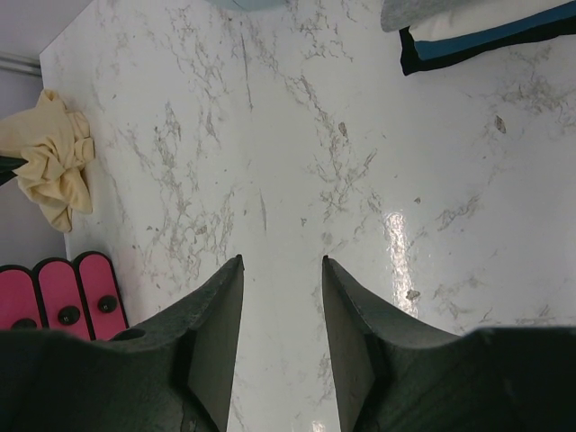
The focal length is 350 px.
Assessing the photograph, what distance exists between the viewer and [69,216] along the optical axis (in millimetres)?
727

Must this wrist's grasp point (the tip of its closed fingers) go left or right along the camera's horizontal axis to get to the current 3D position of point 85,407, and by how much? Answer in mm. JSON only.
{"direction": "left", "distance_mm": 21}

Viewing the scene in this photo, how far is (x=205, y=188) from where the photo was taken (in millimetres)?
458

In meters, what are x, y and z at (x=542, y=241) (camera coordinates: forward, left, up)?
(0.244, -0.179, -0.017)

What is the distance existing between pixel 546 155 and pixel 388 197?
0.116 metres

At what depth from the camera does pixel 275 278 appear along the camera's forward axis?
1.307 feet

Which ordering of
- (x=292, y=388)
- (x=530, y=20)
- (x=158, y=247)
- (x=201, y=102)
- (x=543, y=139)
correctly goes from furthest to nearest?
(x=158, y=247) > (x=201, y=102) > (x=292, y=388) > (x=543, y=139) > (x=530, y=20)

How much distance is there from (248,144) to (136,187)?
0.836 feet

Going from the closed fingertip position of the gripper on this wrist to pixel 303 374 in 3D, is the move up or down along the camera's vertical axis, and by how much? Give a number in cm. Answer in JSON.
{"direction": "down", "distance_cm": 15.4}

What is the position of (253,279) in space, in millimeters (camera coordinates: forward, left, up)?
(421, 39, -75)

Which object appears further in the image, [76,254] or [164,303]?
[76,254]

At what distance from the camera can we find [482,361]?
0.112 feet

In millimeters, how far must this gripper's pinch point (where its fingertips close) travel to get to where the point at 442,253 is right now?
189

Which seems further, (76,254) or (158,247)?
(76,254)

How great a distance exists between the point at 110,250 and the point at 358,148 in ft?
1.682

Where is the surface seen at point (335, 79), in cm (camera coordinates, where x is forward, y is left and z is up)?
(33.0, -4.6, 12.9)

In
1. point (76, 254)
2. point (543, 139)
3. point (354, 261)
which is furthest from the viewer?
point (76, 254)

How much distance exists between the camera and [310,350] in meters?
0.380

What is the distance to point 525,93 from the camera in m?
0.242

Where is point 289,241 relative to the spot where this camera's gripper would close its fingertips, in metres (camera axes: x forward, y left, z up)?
(0.233, -0.005, -0.006)

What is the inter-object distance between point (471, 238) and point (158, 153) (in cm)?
42.4

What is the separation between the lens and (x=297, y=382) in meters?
0.395

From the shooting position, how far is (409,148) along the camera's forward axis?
29.4 centimetres

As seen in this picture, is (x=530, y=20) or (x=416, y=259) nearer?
(x=530, y=20)

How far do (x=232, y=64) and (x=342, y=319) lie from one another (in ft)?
1.250

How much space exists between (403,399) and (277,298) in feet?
1.152

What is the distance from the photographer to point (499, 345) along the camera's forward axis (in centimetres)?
3.3
